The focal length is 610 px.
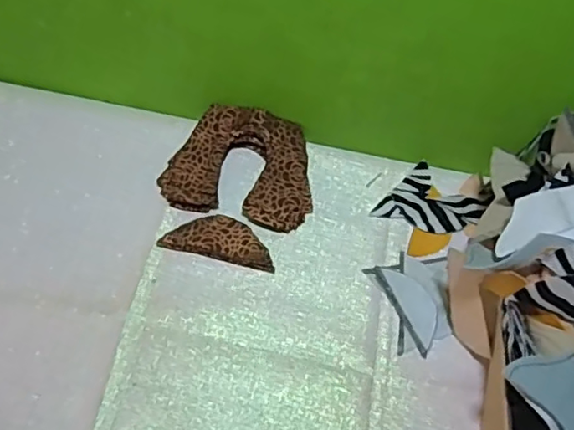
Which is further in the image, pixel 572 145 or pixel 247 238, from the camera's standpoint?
pixel 247 238

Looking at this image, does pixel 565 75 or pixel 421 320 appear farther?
pixel 421 320

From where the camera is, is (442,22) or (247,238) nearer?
(442,22)

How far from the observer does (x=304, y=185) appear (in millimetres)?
717

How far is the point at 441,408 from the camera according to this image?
0.61m

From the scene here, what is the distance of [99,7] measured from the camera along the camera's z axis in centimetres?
65.2

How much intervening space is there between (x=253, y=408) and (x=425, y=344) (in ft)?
0.63

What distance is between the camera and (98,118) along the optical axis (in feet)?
2.55

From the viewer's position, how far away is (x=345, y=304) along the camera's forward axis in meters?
0.66

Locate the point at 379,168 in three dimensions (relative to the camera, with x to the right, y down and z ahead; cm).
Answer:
(11.5, -5.8, 75.5)

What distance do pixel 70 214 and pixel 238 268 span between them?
0.678 feet

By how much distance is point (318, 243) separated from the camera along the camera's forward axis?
697 millimetres

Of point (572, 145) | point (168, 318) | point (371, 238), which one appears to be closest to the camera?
point (572, 145)

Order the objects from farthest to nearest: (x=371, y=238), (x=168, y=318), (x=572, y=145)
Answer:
(x=371, y=238) > (x=168, y=318) > (x=572, y=145)

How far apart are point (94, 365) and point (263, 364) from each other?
17.0 cm

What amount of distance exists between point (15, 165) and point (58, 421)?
0.32 m

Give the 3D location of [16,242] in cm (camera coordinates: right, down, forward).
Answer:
(-30.2, 3.0, 67.6)

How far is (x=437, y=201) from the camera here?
28.58 inches

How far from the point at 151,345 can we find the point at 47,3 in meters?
0.39

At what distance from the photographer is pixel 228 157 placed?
746 mm

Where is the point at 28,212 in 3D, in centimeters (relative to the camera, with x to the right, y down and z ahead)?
(-29.7, -0.2, 69.5)

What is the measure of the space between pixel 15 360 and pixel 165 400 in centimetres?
15.5

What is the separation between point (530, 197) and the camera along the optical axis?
1.780 feet
